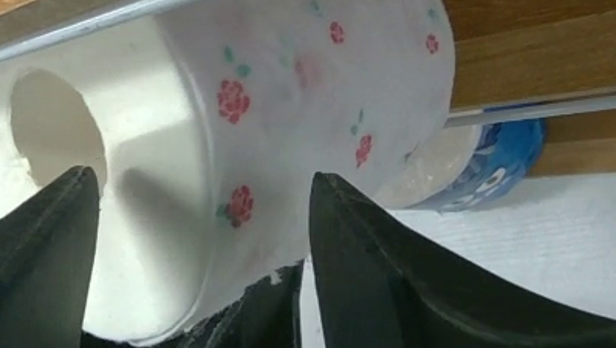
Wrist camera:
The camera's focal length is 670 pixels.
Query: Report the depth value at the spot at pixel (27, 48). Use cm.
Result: 10.7
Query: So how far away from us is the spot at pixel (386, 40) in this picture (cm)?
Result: 18.5
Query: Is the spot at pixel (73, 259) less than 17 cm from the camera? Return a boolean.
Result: True
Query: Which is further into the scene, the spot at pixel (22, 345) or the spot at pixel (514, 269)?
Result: spot at pixel (514, 269)
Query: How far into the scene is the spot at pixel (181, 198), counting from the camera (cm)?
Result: 14.1
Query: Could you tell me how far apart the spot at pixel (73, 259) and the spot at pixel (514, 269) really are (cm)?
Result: 39.6
